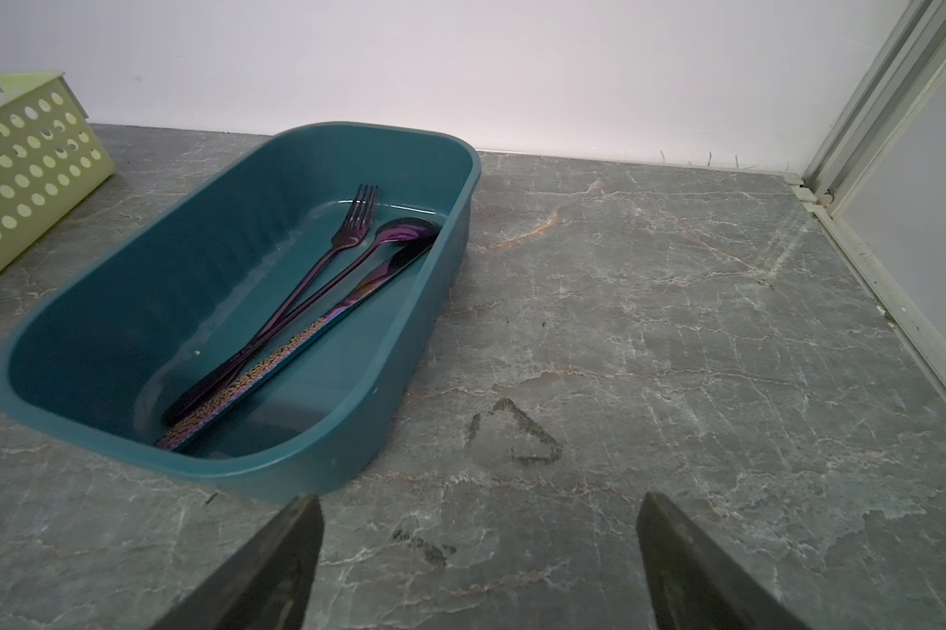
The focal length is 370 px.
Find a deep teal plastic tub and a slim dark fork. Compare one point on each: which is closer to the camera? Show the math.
Deep teal plastic tub: pixel (171, 304), depth ≈ 20.8 cm
Slim dark fork: pixel (352, 232), depth ≈ 29.7 cm
Depths: 20.8 < 29.7
Closer to the camera: deep teal plastic tub
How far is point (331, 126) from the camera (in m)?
0.289
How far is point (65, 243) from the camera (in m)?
0.302
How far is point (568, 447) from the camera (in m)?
0.188
